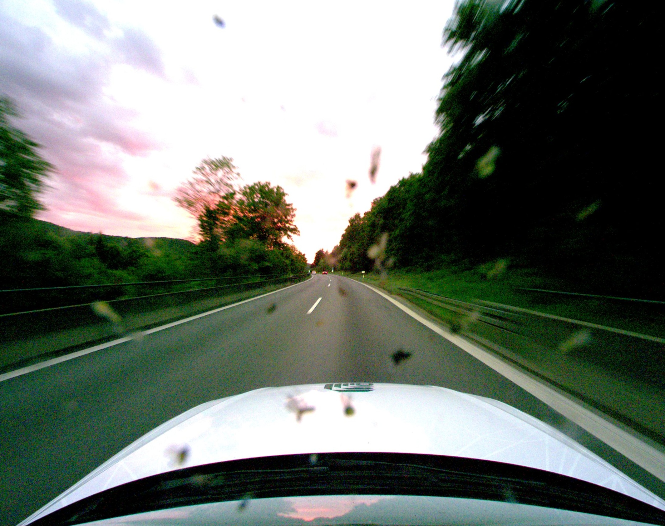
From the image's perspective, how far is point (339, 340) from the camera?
6.70 m

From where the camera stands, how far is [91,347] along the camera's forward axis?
6364 millimetres

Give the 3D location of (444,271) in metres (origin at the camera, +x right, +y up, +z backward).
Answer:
(8.25, -0.63, -21.94)

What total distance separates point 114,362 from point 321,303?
940cm

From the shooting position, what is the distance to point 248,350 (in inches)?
237

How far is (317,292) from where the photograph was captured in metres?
21.3

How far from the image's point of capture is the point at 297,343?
6561mm

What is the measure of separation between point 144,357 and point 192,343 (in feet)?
3.60

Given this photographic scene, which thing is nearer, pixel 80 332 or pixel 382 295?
pixel 80 332

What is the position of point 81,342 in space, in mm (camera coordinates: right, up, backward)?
(-5125, -1609, -6413)

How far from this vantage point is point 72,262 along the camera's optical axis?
1582 inches

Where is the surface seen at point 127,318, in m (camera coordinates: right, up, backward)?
(-5.24, -1.40, -7.99)

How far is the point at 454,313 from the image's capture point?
8.09 meters

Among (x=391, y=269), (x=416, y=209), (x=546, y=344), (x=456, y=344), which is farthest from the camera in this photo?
(x=391, y=269)

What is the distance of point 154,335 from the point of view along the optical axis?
7.57 m

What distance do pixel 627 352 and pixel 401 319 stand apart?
21.8 feet

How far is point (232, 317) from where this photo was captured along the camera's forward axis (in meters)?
10.4

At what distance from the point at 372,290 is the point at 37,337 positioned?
772 inches

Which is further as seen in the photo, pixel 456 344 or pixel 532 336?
pixel 456 344

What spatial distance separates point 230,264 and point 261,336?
28638 mm

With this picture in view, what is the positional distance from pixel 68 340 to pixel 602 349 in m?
8.80

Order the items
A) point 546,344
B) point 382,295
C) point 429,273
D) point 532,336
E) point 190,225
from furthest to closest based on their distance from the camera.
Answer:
point 190,225 → point 429,273 → point 382,295 → point 532,336 → point 546,344

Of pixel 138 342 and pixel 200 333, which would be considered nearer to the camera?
pixel 138 342
